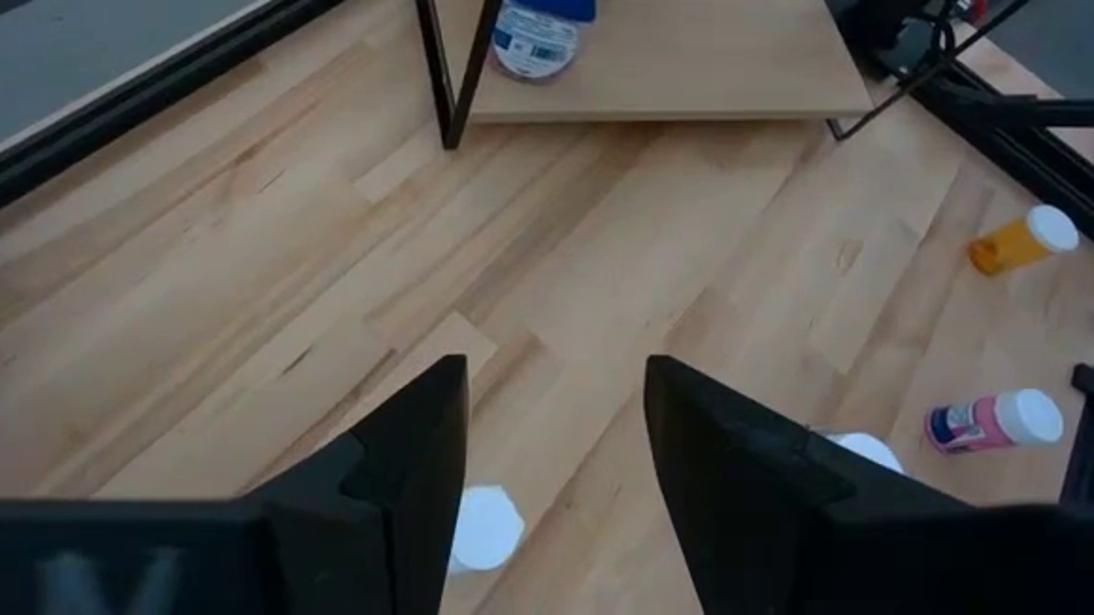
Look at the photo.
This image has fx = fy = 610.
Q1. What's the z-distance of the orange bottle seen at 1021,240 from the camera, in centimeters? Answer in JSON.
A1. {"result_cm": 54.2}

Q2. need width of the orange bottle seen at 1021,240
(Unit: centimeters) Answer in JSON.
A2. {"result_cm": 4.0}

